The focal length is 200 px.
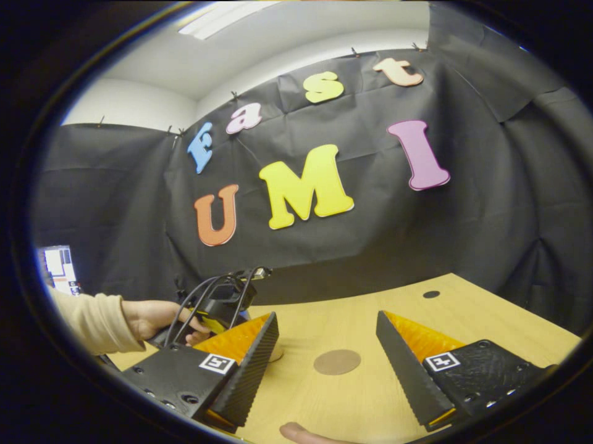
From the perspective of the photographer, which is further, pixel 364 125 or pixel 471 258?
pixel 364 125

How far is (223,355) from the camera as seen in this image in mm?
79

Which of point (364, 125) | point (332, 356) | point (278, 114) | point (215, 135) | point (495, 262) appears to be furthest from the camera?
point (215, 135)

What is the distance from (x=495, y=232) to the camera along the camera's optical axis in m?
0.417

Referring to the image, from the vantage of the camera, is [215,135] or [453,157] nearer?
[453,157]

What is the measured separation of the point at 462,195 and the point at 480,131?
1.117ft

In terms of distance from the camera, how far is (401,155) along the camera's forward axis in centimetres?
59.3

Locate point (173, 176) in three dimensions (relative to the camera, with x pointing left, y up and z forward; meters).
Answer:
(0.937, 0.387, 1.241)

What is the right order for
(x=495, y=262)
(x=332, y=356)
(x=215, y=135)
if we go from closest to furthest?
(x=332, y=356) < (x=495, y=262) < (x=215, y=135)

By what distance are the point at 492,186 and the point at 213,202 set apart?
1.267 metres

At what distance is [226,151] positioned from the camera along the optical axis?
1.050 meters

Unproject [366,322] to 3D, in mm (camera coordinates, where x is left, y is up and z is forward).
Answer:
(-175, -303, 437)

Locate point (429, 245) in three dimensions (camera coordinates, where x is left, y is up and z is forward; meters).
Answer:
(-0.446, -0.088, 0.556)

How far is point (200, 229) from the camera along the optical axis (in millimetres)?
1020

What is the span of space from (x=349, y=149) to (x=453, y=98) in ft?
1.853

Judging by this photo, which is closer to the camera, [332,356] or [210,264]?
[332,356]

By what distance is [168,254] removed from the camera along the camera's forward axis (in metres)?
1.090

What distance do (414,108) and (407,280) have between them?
78.0 centimetres

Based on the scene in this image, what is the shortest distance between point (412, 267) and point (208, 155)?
1303 mm

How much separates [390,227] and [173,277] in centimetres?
125.6

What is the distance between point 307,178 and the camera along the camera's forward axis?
0.794 metres

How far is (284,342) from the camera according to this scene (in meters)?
0.434

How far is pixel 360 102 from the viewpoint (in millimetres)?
727
